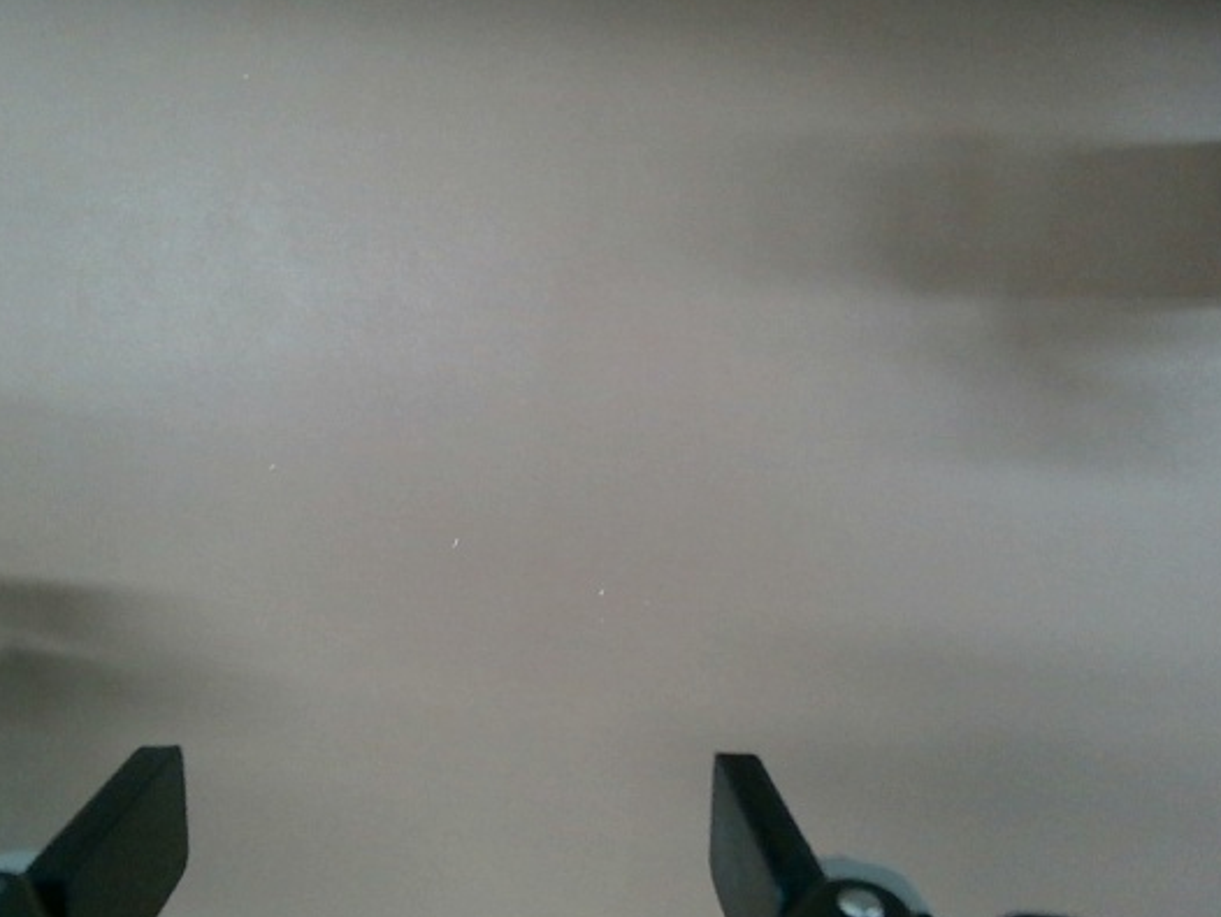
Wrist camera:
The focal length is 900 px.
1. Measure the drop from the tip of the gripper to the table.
41.4 cm
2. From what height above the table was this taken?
57.4 cm
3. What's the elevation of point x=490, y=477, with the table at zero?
0.0 cm
